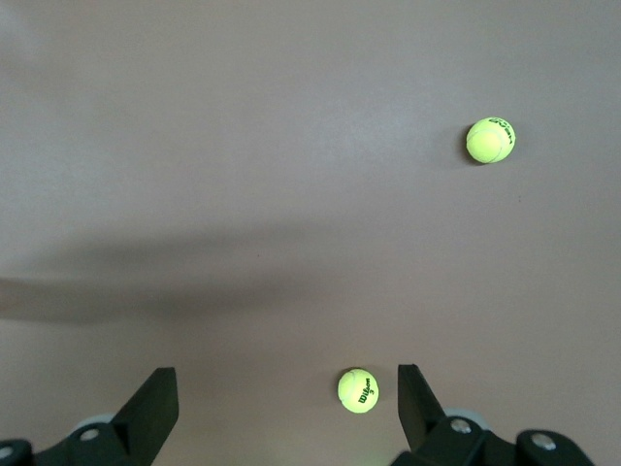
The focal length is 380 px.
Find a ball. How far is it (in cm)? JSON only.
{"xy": [490, 140], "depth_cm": 54.2}
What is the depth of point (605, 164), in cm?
59.6
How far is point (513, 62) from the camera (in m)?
0.574
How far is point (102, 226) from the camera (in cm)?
62.7
